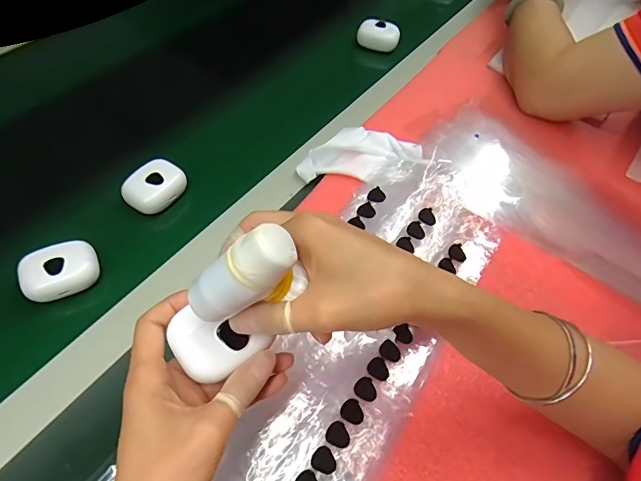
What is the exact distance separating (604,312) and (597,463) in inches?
5.04

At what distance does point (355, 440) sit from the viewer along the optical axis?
0.304 m

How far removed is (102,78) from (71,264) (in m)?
0.563

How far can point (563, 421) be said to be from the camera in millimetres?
280

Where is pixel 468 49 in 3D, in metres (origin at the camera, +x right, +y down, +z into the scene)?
(0.206, -0.265, 0.586)

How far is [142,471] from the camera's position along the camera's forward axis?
18.6cm

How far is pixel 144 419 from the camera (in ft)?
0.652

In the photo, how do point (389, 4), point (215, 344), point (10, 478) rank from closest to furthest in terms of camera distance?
point (215, 344), point (10, 478), point (389, 4)

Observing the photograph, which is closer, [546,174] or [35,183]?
[546,174]

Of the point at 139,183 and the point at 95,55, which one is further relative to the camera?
the point at 95,55

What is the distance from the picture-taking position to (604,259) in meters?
0.399

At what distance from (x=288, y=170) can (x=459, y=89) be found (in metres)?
0.259

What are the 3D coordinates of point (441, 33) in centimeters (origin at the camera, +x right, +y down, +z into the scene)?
(17.4, -29.7, 60.5)

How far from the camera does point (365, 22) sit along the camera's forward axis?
0.604m

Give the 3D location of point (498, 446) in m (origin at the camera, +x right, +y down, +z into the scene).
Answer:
(0.133, 0.153, 0.314)

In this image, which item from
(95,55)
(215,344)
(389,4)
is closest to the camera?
(215,344)

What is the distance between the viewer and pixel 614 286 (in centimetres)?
38.5

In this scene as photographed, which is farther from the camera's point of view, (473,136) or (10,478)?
(473,136)

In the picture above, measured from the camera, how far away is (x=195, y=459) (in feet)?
0.627

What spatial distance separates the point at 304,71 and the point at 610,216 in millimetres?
586

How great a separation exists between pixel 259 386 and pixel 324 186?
24.7 cm

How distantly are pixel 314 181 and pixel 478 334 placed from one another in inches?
10.14

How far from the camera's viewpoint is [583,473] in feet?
1.005
